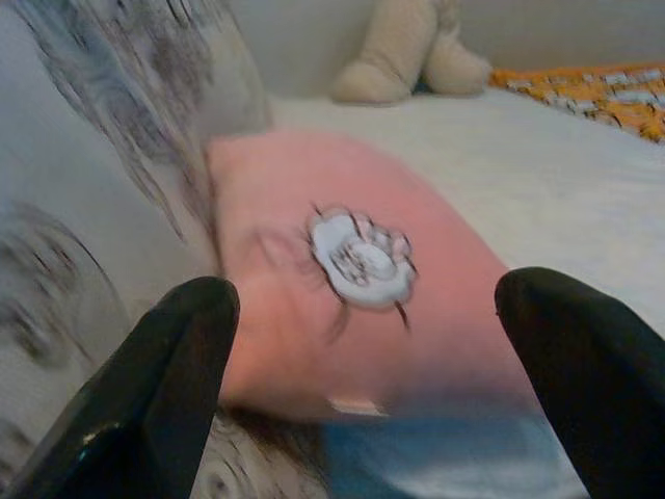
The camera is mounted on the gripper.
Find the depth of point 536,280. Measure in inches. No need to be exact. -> Roughly 4 in.
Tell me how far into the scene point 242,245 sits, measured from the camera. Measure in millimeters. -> Looks like 264 mm.
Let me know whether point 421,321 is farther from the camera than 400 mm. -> No
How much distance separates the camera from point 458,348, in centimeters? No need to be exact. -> That's 24 cm.
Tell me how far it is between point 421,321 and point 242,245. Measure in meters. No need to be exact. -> Looks like 0.12 m.
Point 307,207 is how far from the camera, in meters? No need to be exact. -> It's 0.29 m away.
